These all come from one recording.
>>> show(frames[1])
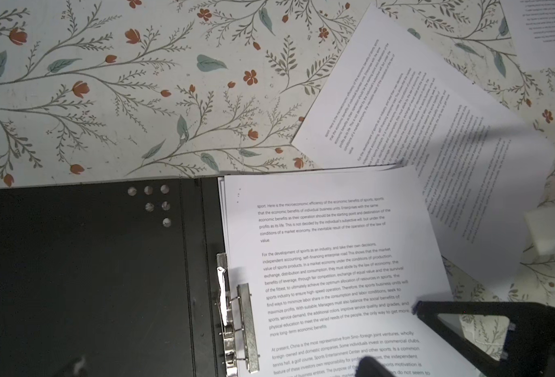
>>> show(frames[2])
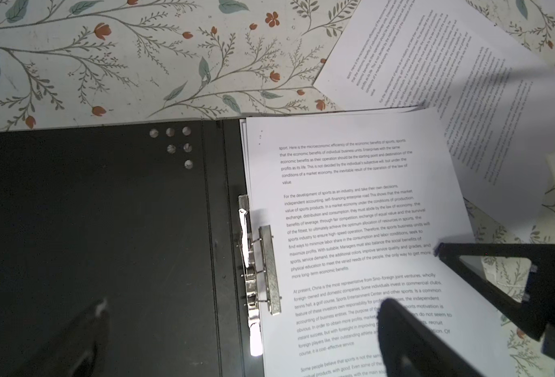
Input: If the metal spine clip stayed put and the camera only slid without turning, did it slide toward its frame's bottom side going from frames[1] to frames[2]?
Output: yes
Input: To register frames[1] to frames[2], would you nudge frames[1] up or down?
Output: up
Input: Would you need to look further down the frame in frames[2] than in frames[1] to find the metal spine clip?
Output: no
